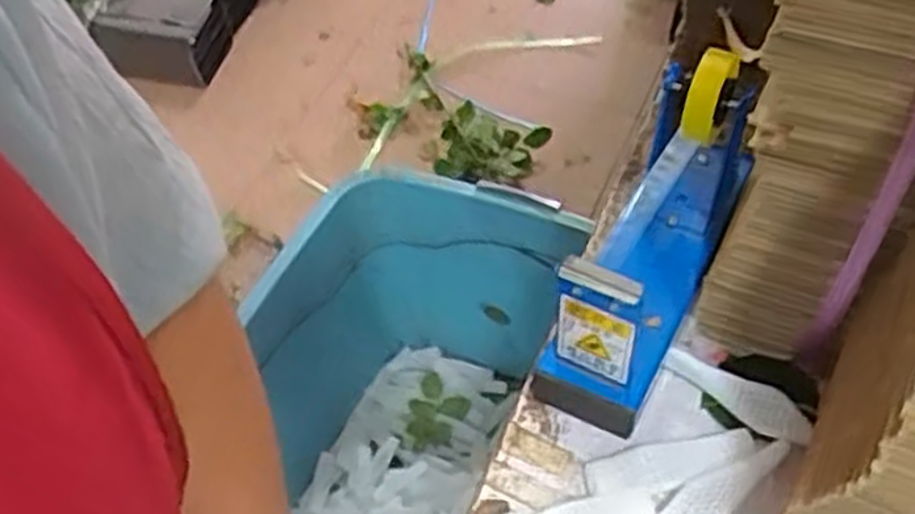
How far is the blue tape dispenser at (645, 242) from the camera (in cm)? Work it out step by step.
Opposite edges: (734, 54), (566, 413)
Actual size ≈ 21.7 cm
Size in the image = √((734 - 566)² + (413 - 54)²) = 396 px
Focal length ≈ 960 px
Distance = focal length · actual size / size in the image = 960 · 21.7 / 396 = 52.6 cm
